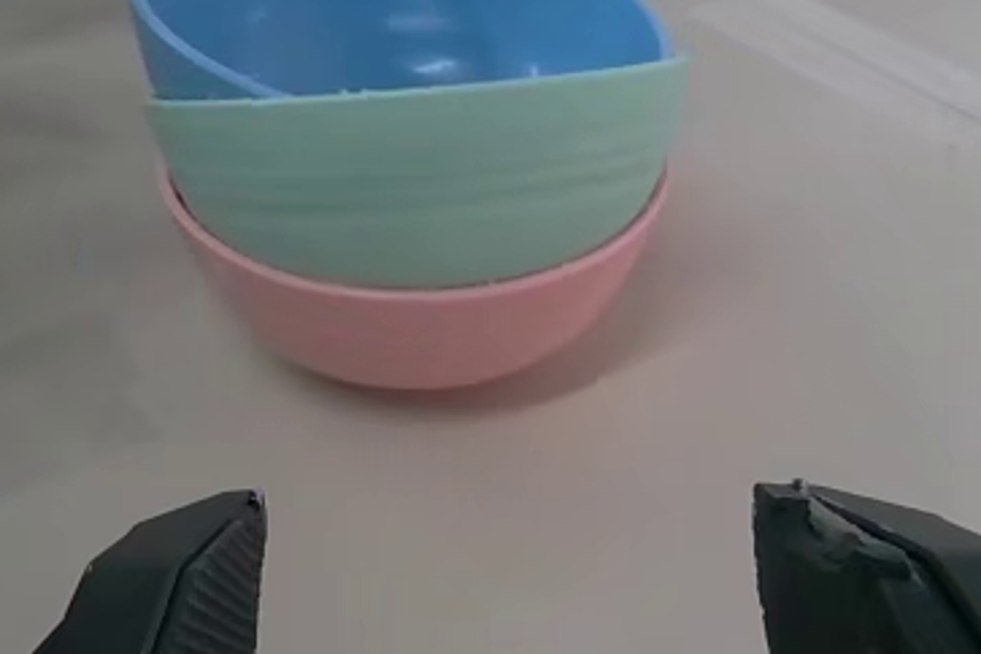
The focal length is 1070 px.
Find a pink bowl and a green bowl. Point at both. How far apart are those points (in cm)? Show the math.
Pink bowl: pixel (420, 322), depth ≈ 24.9 cm
Green bowl: pixel (455, 187), depth ≈ 22.8 cm
Difference in the image plane ≈ 2.8 cm
Depth difference = 24.9 - 22.8 = 2.1 cm
Distance = sqrt(difference in the image plane^2 + depth difference^2) = sqrt(2.8^2 + 2.1^2) = 3.5 cm
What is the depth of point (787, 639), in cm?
9.3
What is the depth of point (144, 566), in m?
0.077
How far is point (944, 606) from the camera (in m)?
0.070
